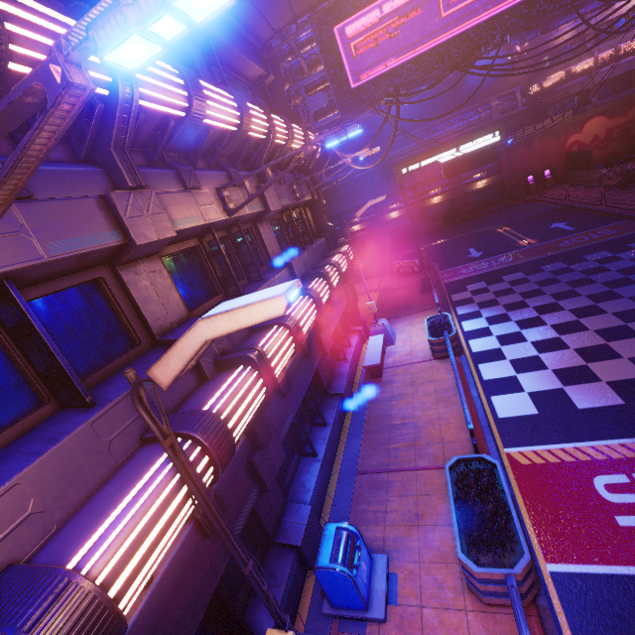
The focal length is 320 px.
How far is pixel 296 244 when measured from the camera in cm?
1215

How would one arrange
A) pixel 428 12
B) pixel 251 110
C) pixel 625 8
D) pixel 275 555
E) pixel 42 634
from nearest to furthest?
pixel 42 634, pixel 275 555, pixel 251 110, pixel 428 12, pixel 625 8

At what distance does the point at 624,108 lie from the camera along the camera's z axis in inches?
1219

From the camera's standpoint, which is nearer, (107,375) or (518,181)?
(107,375)

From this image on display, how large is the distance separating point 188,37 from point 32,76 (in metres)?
8.70

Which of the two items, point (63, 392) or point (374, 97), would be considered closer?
point (63, 392)

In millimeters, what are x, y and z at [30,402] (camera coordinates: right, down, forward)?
(-3249, 960, 3592)

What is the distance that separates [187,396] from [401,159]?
1576 inches

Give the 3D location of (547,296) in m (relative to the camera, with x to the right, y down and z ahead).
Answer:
(9.89, -0.92, 13.67)

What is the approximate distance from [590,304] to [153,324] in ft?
48.1

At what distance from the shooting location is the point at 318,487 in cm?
783

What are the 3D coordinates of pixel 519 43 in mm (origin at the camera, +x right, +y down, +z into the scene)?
(10563, -14352, 16609)

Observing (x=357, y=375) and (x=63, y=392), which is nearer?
(x=63, y=392)

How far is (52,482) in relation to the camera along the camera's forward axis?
3020mm

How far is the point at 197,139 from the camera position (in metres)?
6.19

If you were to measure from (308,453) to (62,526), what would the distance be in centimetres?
616

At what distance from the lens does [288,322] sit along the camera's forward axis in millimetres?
6488

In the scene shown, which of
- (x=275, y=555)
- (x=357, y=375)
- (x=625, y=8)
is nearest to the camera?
(x=275, y=555)

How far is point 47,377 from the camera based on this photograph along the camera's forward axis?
356 centimetres

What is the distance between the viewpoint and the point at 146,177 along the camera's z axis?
5.04m

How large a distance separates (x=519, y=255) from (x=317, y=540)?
19.5m

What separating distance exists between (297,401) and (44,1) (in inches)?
306

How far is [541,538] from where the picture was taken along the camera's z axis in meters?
5.78
